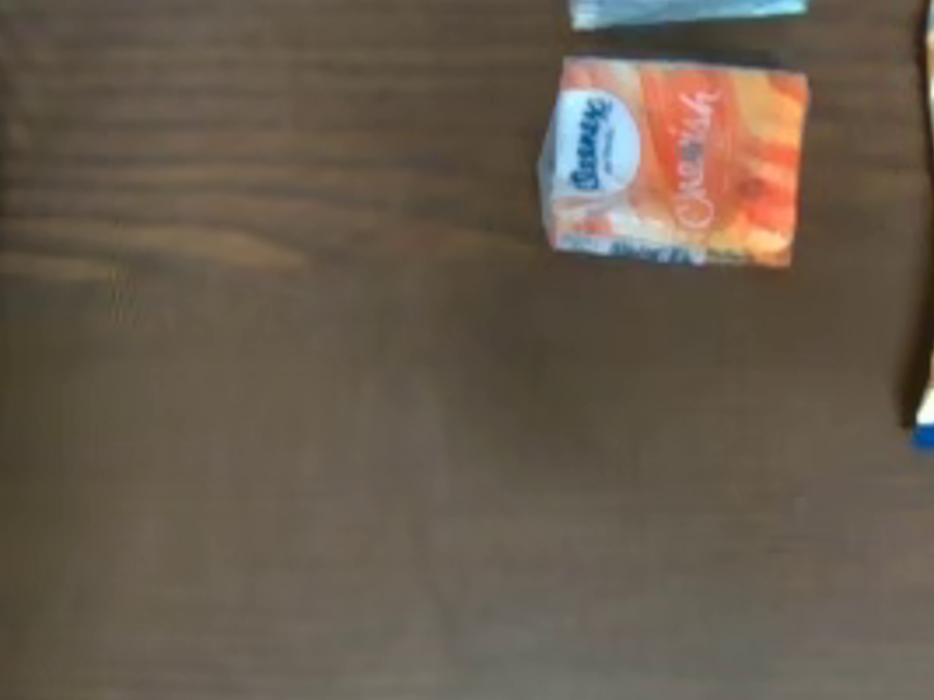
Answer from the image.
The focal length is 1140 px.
1. If one arm comes in from the left edge of the photo and another from the right, which arm is farther from the orange Kleenex pack, right or left?
Left.
2. If the camera had to dodge the orange Kleenex pack, which way should it dodge, right or left?
Left.
